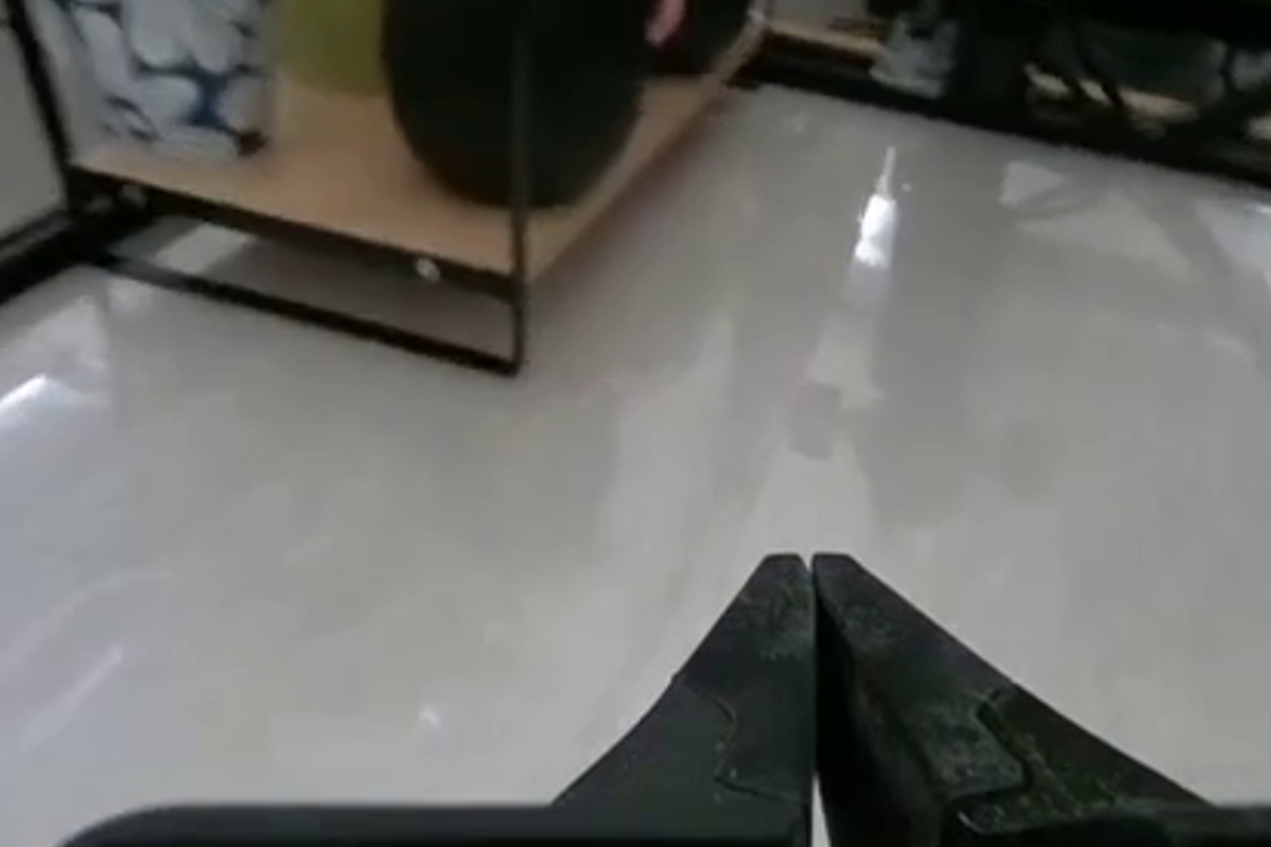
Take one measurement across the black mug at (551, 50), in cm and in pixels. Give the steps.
Actual span ~ 10.1 cm
Endpoints: (385, 38), (646, 58)
Span in pixels = sqrt((646 - 385)**2 + (58 - 38)**2) = 262 px
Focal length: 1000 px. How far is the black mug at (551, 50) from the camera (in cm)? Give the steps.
Depth = focal length * actual span / span in pixels = 1000 * 10.1 / 262 = 38.5 cm
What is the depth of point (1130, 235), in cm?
58.2
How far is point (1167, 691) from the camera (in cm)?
30.5
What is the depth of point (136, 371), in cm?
37.3
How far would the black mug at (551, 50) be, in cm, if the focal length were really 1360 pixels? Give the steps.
Depth = focal length * actual span / span in pixels = 1360 * 10.1 / 262 = 52.4 cm
